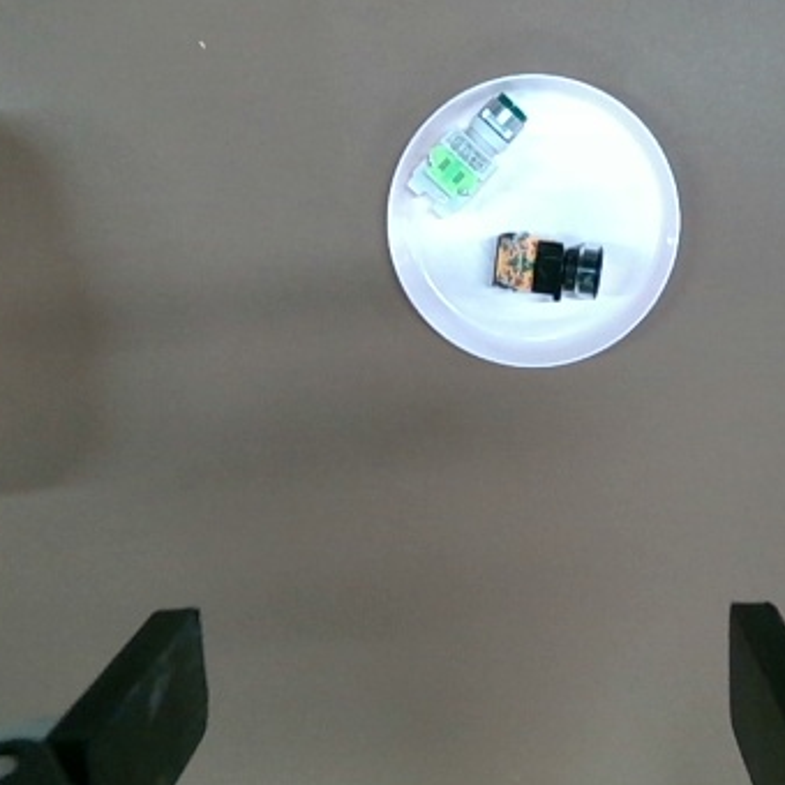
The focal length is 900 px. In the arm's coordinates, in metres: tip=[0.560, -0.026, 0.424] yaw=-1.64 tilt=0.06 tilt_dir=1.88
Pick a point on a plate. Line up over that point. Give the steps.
Plate: pixel (582, 176)
Going straight down, the gripper lands at: (538, 298)
Offset right in the image: about 0.030 m
Offset up in the image: about 0.078 m
Image right, in the arm's axes = (cos(yaw), sin(yaw)) = (cos(-1.64), sin(-1.64)) = (-0.069, -0.998)
Image up, in the arm's axes = (-sin(yaw), cos(yaw)) = (0.998, -0.069)
Move = offset right * image right + offset up * image up = 0.030 * (-0.069, -0.998) + 0.078 * (0.998, -0.069) = (0.076, -0.035) m
Goal = tip + move = (0.560, -0.026) + (0.076, -0.035) = (0.636, -0.061) m
Distance to move = sqrt(0.076^2 + (-0.035)^2) = 0.084 m
Already lined up (within 0.02 m)? 0.084 >= 0.02, so no
